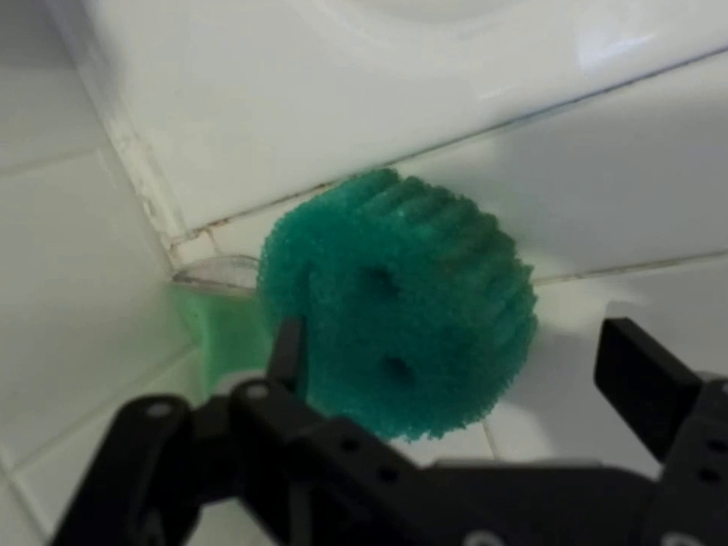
Quick one: depth of the spot at column 654, row 519 in centimeters? Answer in JSON.
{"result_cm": 7.4}
How far away from the viewer does the spot at column 368, row 174 sit in centimeters? Answer in JSON.
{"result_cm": 20.0}
How far off is the round teal scrubber at column 406, row 302 from whoever took this picture in centimeters? Answer in JSON.
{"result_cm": 17.7}
